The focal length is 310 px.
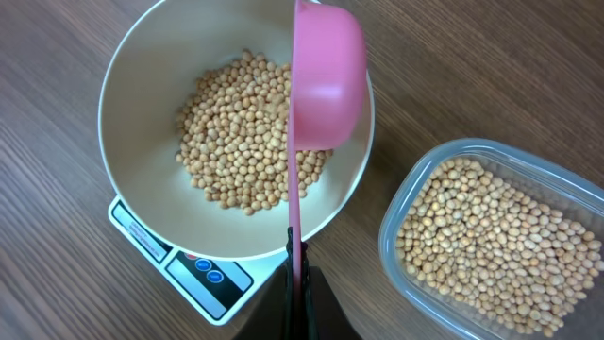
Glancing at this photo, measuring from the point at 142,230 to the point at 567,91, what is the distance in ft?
1.263

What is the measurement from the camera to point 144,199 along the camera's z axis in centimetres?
20.2

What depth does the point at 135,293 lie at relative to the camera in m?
0.293

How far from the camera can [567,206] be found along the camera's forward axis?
21.4 centimetres

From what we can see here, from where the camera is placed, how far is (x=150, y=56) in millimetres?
208

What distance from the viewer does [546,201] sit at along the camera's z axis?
0.726 ft

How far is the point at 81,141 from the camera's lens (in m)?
0.303

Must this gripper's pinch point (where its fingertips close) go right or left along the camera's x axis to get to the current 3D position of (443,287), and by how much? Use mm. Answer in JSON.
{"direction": "right", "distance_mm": 103}

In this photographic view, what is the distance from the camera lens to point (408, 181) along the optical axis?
0.199 meters

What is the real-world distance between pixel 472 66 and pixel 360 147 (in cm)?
15.7

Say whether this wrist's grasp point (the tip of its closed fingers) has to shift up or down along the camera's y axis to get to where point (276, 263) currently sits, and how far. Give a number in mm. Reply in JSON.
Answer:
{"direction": "down", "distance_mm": 43}

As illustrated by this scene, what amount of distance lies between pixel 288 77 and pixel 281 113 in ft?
0.091

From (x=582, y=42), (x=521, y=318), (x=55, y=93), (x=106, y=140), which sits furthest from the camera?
(x=55, y=93)

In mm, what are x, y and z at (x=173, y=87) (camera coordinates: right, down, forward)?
(-97, -64, 236)

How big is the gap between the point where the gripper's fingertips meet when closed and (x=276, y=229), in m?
0.108

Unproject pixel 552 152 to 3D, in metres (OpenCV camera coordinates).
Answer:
(0.211, -0.014, 0.252)

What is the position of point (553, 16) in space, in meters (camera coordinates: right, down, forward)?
(0.213, -0.128, 0.254)

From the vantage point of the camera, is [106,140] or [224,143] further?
[224,143]

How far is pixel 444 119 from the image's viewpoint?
0.263 m

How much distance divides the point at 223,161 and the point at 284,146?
0.156ft

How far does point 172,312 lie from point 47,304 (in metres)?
0.133

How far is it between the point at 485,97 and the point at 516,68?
35 mm

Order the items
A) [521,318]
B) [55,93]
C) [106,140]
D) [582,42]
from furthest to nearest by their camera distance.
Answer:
[55,93]
[582,42]
[521,318]
[106,140]

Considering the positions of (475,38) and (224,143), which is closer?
(224,143)

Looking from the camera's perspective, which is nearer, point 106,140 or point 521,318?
point 106,140

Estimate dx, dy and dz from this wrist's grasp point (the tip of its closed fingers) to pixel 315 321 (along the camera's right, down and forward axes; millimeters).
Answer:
(4, -5, -34)

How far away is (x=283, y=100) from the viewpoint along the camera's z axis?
22.3 cm
